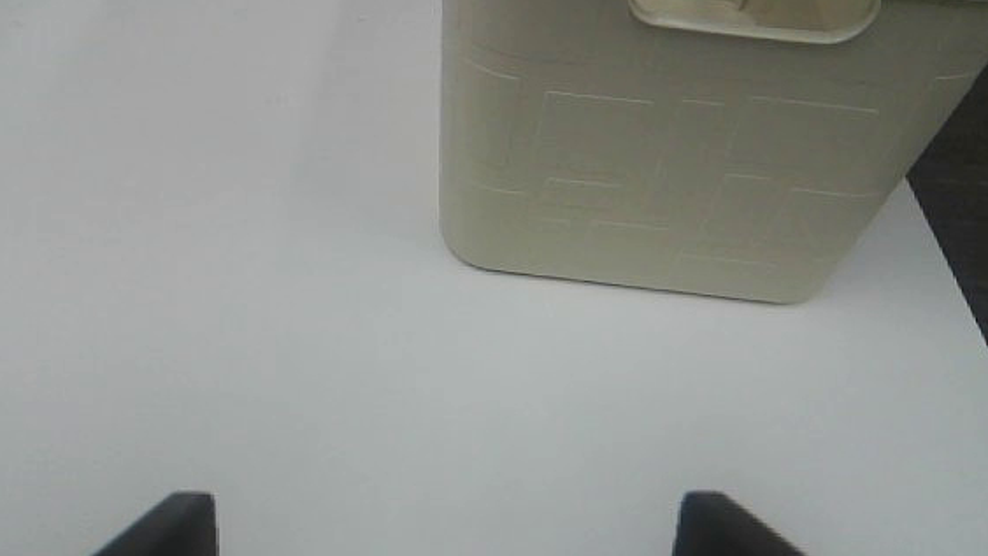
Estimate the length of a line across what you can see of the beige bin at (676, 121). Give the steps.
True size ≈ 20.9 cm
Opposite edges: (443, 120), (945, 120)
Size in the image = 945 - 443 = 502 px
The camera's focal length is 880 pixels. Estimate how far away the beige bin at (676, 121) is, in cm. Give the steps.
Distance = focal length * true size / size in the image = 880 * 20.9 / 502 = 36.6 cm
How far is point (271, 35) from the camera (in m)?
0.597
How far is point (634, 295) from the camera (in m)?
0.475
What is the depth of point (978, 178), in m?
1.516
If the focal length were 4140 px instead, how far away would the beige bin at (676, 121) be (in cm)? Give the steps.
Distance = focal length * true size / size in the image = 4140 * 20.9 / 502 = 172.4 cm
